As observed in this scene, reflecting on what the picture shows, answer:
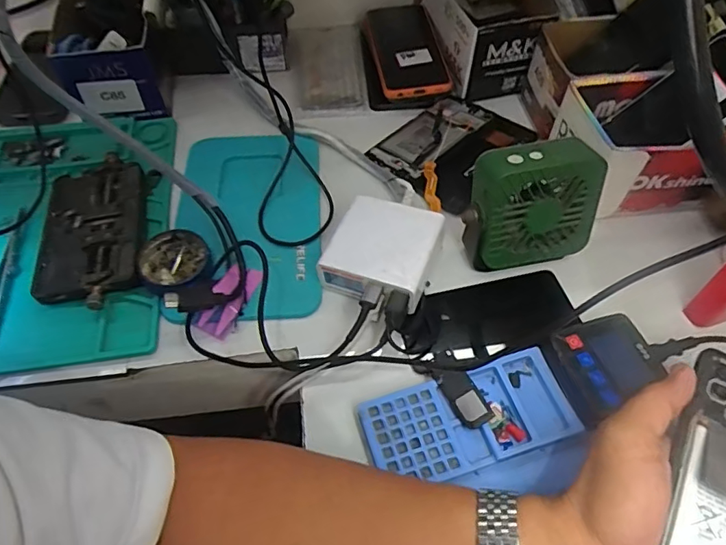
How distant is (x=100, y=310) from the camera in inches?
17.10

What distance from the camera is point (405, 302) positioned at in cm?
40.8

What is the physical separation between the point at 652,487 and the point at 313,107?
48.9cm

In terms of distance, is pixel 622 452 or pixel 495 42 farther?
pixel 495 42

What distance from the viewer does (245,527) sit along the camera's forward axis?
11.30 inches

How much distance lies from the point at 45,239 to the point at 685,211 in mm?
606

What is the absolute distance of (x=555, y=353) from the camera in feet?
1.264

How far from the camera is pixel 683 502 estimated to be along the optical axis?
28.2cm

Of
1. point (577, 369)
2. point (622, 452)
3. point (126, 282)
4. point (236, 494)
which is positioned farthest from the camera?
point (126, 282)

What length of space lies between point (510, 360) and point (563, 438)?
6.6cm

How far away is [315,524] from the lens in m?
0.287

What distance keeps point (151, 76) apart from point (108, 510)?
0.428m

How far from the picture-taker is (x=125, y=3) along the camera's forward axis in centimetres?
62.4

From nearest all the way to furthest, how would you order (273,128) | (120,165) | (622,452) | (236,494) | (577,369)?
(622,452) < (236,494) < (577,369) < (120,165) < (273,128)

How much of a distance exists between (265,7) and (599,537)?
0.576 m

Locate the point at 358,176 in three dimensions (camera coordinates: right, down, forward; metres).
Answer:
(-0.005, -0.098, 0.524)

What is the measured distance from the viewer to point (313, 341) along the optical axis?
1.416 feet

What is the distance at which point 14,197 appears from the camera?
515 millimetres

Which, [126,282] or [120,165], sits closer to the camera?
[126,282]

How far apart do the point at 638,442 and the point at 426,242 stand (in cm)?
21.2

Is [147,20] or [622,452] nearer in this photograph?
[622,452]

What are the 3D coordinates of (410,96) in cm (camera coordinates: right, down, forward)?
(5.3, -19.6, 56.7)

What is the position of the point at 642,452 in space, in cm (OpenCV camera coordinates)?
(14.0, 9.0, 26.1)
